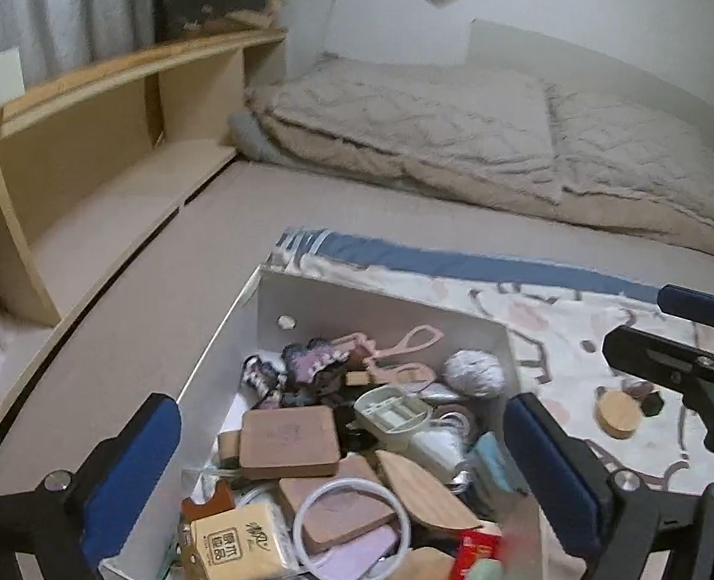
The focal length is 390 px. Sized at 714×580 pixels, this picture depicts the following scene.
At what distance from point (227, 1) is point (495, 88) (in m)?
0.744

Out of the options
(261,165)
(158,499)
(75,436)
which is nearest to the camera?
(158,499)

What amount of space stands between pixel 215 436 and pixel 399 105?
0.790 meters

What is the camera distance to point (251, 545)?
7.72 inches

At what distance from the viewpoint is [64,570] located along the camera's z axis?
40 mm

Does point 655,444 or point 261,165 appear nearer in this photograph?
point 655,444

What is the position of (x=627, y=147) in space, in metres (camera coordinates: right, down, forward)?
(0.708, -0.364, 0.792)

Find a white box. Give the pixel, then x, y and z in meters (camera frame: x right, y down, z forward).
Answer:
[394,306], at (0.037, 0.016, 0.386)

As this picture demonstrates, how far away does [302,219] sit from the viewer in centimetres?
70.0

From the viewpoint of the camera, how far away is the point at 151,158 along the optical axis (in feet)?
2.754

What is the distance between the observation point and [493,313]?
21.07 inches

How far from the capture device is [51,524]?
0.049 metres

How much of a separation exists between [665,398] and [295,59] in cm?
126.9

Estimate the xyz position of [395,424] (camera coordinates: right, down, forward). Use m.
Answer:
(0.032, 0.108, 0.302)

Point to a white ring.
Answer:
(352, 523)

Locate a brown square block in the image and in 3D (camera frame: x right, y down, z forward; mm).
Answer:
(288, 443), at (-50, 115, 274)

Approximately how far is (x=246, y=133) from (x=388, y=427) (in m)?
0.758

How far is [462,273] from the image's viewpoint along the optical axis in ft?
1.947

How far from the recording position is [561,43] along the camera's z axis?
898mm

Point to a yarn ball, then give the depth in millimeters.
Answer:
[477, 373], 343 millimeters

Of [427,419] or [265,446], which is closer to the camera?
[265,446]

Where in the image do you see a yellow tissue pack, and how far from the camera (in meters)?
(241, 549), 0.195 meters
